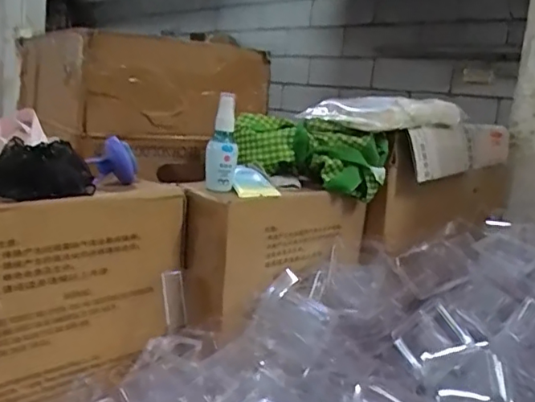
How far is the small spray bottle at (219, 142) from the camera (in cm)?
70.1
